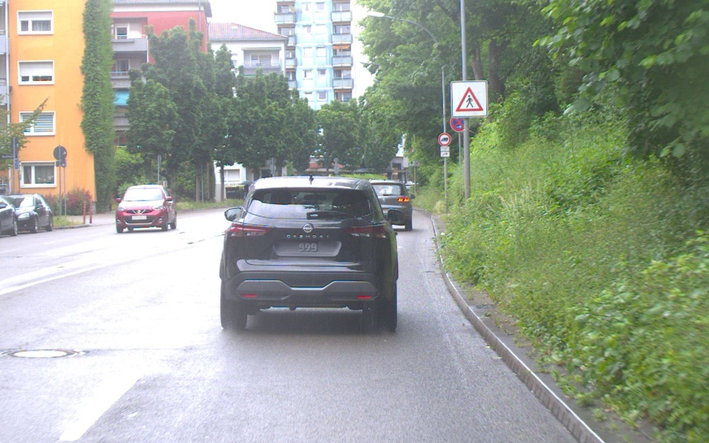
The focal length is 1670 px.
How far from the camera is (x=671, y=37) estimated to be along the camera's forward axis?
11194 mm

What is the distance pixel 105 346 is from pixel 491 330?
4.42m

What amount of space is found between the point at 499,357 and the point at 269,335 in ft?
9.38

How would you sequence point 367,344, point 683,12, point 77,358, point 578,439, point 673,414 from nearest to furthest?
point 673,414
point 578,439
point 683,12
point 77,358
point 367,344

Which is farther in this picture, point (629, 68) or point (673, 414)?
point (629, 68)

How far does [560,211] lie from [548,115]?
18.6 m

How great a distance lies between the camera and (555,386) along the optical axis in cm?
1203

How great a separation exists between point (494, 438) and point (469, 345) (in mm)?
5865

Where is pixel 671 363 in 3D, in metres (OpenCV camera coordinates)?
(1.72, 0.76, 9.09)

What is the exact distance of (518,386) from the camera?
41.8ft

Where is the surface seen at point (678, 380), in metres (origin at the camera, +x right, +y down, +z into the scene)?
(1.64, 0.80, 8.49)

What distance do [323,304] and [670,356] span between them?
7.13m

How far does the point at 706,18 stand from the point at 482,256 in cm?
1366

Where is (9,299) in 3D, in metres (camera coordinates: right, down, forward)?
(-4.44, 0.99, 21.35)

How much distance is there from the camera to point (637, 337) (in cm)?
886

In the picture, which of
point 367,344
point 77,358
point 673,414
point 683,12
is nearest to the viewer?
point 673,414

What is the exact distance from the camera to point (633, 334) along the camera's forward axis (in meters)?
10.7

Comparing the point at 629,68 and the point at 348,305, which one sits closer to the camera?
the point at 629,68

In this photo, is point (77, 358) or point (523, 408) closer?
point (523, 408)

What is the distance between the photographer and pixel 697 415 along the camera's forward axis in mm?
8794

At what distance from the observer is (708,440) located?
27.8ft

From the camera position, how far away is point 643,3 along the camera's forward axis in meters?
11.3

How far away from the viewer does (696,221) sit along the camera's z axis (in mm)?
14574
